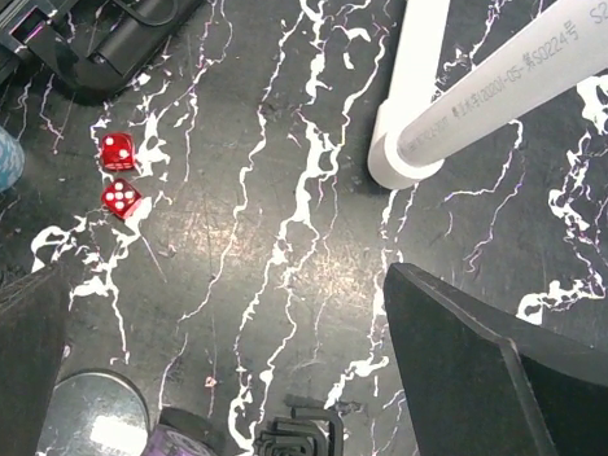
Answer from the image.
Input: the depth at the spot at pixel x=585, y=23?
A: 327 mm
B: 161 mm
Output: B: 161 mm
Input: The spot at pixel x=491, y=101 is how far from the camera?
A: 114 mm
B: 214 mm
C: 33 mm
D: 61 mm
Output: B: 214 mm
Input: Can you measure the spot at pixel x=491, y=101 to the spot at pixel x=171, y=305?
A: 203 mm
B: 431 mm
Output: A: 203 mm
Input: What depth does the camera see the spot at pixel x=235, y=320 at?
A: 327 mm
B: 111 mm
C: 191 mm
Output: A: 327 mm
